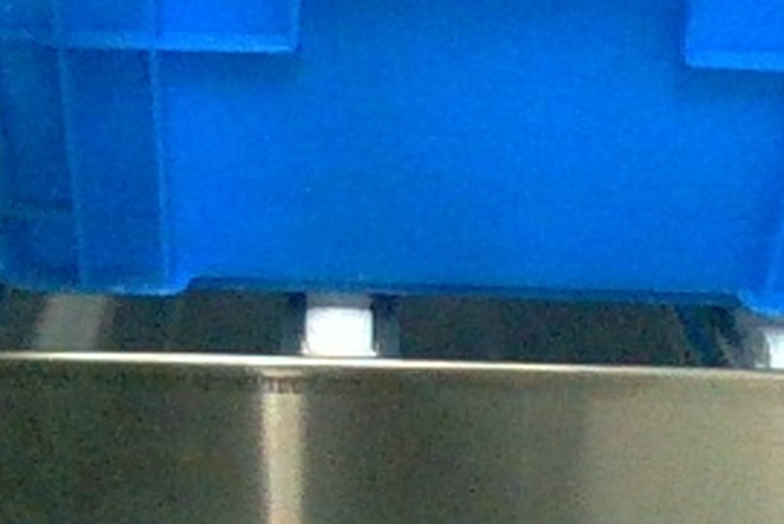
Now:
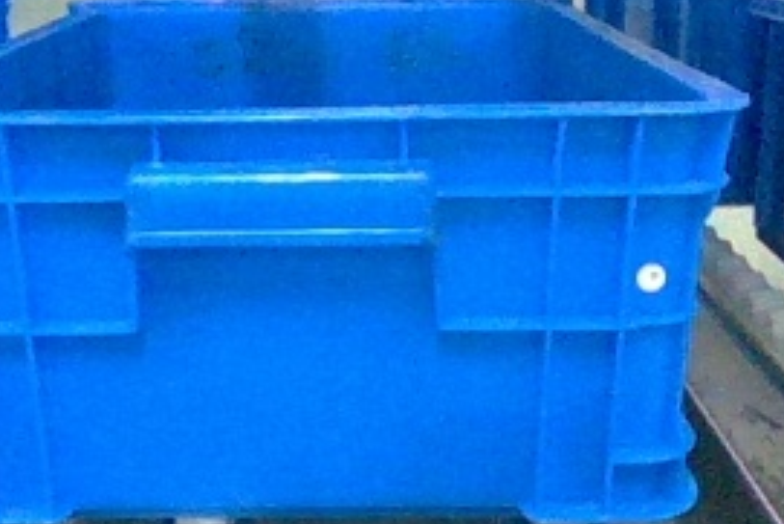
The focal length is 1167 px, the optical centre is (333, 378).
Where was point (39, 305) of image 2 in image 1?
[170, 9]
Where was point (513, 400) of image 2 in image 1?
[756, 163]
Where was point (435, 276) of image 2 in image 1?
out of view
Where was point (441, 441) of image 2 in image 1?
[656, 210]
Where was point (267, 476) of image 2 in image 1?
[436, 245]
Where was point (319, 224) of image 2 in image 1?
out of view
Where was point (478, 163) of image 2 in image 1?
out of view
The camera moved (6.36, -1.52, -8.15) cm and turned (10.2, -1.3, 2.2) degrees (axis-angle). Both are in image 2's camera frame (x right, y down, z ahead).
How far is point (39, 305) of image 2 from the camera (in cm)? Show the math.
Match in image 1: (170, 9)
Lens distortion: small
With the camera's turn undone = (170, 9) rotated by (-10.2, 1.3, -2.2) degrees = (193, 234)
Parallax in x = 193 − 39 = 154 px
Pixels from centre = 193 − 333 = -140 px
Depth = (focal length × move right − pixels from centre × move ahead) ÷ parallax = (1167 × 6.36 − (-140) × (-8.15)) ÷ 154 = (7422.12 − 1141) ÷ 154 = 6281.12 ÷ 154 = 40.8 cm
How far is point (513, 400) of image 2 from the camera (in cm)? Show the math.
Match in image 1: (756, 163)
Lens distortion: small
With the camera's turn undone = (756, 163) rotated by (-10.2, 1.3, -2.2) degrees = (774, 356)
Parallax in x = 774 − 513 = 261 px
Pixels from centre = 774 − 333 = 441 px
Depth = (focal length × move right − pixels from centre × move ahead) ÷ parallax = (1167 × 6.36 − 441 × (-8.15)) ÷ 261 = (7422.12 − (-3594.15)) ÷ 261 = 11016.27 ÷ 261 = 42.2 cm
